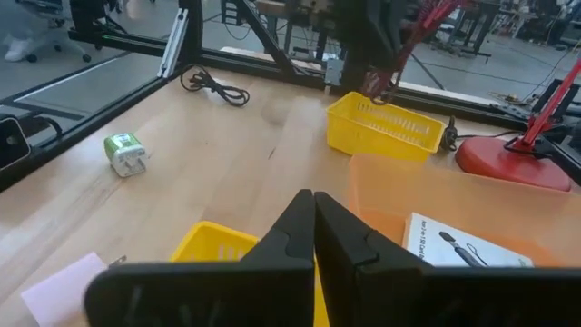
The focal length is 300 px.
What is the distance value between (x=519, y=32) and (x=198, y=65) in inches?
203.04

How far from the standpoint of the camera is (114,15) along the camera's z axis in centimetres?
66.3

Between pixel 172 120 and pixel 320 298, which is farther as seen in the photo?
pixel 172 120

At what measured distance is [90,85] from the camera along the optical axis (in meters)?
2.326

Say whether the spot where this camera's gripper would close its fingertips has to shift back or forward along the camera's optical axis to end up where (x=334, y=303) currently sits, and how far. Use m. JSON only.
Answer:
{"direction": "back", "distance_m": 0.030}

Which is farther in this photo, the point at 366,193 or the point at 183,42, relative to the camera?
the point at 183,42

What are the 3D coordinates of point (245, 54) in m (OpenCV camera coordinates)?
(-0.104, -0.253, 0.691)

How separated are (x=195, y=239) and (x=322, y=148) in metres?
0.271

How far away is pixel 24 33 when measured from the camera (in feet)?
9.678

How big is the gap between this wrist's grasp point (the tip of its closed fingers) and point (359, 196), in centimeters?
22.6

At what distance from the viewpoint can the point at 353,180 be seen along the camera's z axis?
0.920ft

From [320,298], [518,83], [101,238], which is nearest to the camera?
[320,298]

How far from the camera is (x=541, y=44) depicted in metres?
4.036

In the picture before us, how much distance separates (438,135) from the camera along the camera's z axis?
414mm

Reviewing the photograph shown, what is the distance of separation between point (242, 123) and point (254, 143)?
0.060 metres

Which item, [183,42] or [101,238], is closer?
[101,238]

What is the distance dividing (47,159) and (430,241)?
0.417 m

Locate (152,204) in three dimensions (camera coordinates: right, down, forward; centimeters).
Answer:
(-13.4, 4.1, 28.9)

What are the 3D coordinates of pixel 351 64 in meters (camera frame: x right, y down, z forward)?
(0.128, -0.203, 0.612)

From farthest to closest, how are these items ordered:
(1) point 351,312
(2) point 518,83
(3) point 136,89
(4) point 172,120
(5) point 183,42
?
(2) point 518,83
(5) point 183,42
(3) point 136,89
(4) point 172,120
(1) point 351,312

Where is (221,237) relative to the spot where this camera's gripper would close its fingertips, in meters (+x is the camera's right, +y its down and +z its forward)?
(-0.059, 0.034, 0.098)

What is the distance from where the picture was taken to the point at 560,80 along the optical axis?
42.9 centimetres

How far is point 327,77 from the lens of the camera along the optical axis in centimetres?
62.5

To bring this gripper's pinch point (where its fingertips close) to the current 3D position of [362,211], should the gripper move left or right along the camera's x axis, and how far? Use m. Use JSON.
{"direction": "right", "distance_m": 0.071}

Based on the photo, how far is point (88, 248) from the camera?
0.775ft

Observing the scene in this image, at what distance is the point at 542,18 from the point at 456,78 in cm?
176.6

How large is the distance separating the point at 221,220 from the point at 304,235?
0.229 m
